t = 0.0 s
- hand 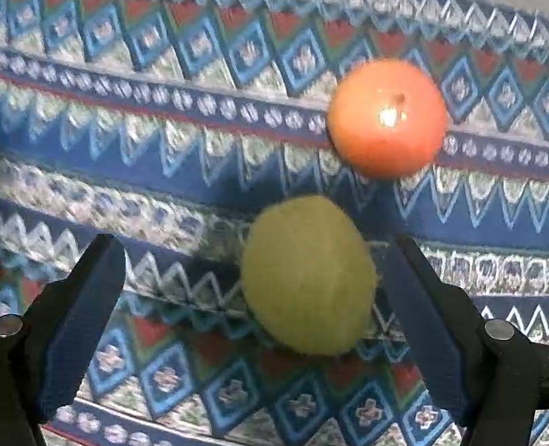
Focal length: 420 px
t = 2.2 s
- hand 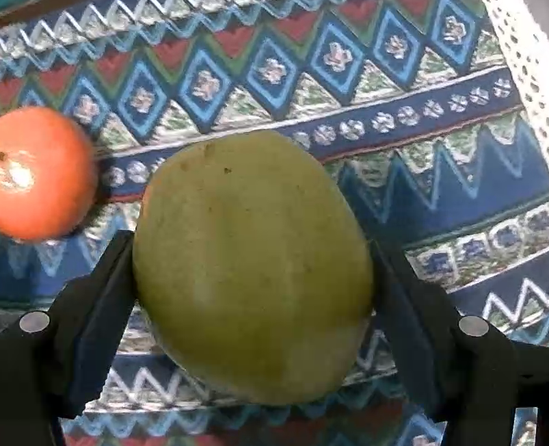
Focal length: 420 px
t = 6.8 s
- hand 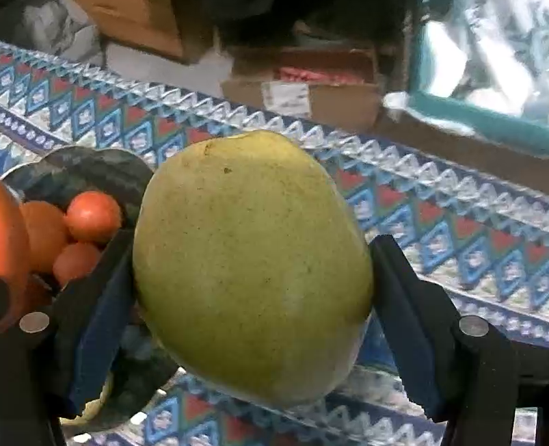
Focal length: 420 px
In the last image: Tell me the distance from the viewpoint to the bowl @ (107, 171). 34.4 centimetres
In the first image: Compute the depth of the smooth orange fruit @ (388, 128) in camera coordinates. 20.1 centimetres
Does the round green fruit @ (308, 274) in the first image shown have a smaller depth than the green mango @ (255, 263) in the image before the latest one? no
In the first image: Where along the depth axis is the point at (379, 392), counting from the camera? 21.5 centimetres
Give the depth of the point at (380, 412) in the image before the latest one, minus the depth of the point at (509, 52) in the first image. -7.2 centimetres
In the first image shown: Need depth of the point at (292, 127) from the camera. 25.2 centimetres
